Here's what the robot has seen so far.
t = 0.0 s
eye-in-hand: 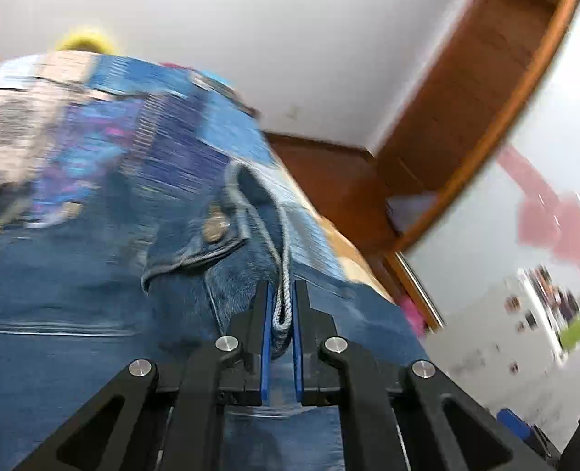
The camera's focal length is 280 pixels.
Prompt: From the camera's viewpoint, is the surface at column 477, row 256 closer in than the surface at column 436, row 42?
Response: Yes

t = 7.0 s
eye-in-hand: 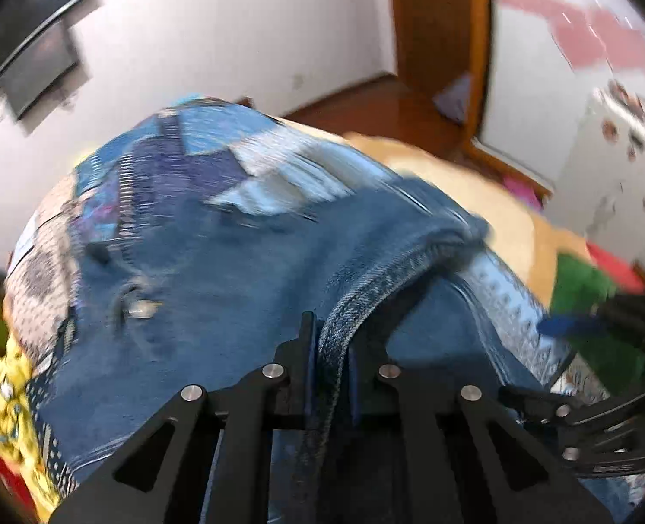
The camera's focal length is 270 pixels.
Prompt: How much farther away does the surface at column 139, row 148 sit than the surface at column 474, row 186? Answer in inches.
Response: Around 5.0 in

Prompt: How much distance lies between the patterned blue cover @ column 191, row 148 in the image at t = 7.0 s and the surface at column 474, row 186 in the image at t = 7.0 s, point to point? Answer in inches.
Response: Around 18.2 in

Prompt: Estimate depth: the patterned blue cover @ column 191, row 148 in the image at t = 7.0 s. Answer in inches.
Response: Around 16.5 in

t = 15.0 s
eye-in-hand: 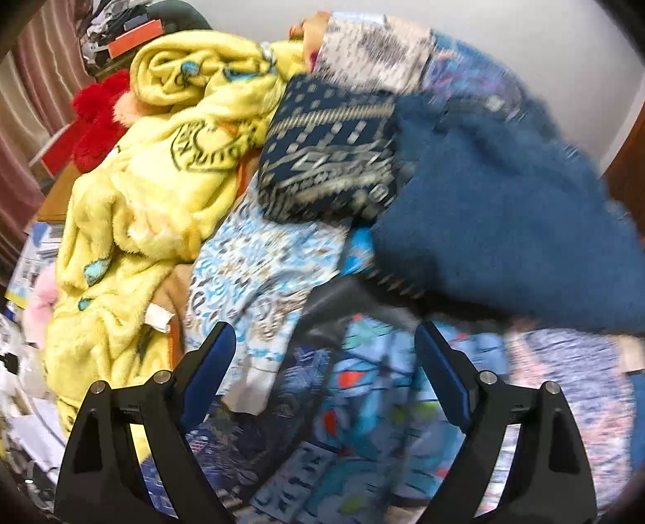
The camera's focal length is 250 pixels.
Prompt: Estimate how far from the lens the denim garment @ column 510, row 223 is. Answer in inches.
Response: Around 5.9 in

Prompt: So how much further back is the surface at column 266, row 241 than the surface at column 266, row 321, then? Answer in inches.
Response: Around 1.2 in

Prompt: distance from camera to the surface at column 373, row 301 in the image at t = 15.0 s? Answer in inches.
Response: Around 6.8 in

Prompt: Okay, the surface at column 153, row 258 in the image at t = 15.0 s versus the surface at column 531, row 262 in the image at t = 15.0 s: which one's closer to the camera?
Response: The surface at column 531, row 262 in the image at t = 15.0 s

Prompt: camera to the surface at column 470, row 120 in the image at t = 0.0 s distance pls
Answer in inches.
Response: Around 55.8 in

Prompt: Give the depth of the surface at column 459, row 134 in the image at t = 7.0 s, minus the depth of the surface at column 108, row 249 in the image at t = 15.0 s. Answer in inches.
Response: 39.7 in

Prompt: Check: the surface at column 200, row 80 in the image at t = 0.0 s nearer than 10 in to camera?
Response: No

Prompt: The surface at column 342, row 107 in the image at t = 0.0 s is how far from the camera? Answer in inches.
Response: Around 69.6 in

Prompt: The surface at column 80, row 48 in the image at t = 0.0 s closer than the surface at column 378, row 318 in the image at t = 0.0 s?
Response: No

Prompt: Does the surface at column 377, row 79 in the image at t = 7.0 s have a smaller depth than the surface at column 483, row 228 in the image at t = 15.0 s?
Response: No

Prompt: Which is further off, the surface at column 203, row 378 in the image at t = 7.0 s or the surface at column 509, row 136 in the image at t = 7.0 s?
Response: The surface at column 509, row 136 in the image at t = 7.0 s

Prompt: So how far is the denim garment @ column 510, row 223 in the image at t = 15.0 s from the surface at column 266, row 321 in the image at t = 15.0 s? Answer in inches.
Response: Around 7.6 in

